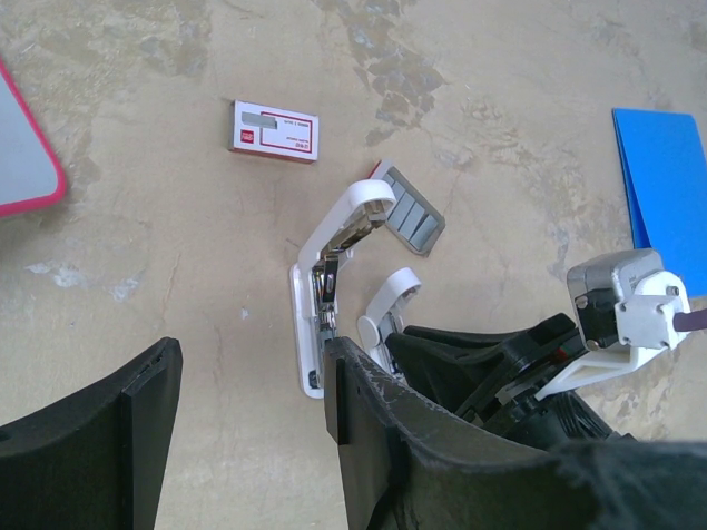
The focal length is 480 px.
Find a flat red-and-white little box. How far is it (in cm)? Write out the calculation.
Pixel: (274, 131)
Edges: (232, 124), (317, 139)
Span in the image = sqrt((317 - 232)^2 + (139 - 124)^2) = 86 px
True span ≈ 6.9 cm
Distance = focal length * true span / span in the image = 480 * 6.9 / 86 = 38.5 cm
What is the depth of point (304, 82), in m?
0.396
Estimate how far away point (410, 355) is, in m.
0.331
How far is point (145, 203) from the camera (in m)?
0.336
